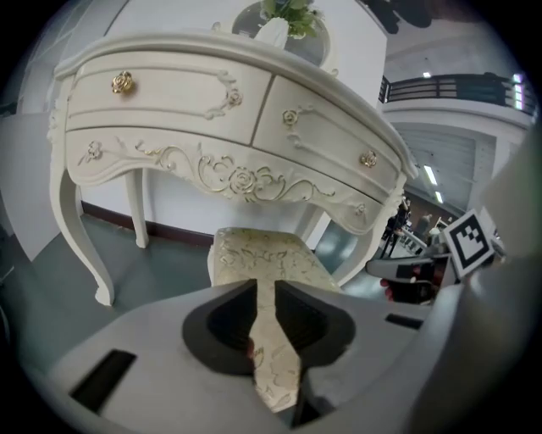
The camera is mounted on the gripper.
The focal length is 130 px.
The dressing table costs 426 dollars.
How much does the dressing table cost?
The dressing table costs 426 dollars.
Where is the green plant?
The green plant is on top of the white dressing table.
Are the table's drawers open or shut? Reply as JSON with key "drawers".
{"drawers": "shut"}
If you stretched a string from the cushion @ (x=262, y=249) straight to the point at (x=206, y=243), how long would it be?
Approx. 68.0 cm.
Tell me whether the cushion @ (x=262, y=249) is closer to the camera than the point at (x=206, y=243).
Yes.
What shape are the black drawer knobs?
The drawer knobs are gold rather than black, and they look like flowers.
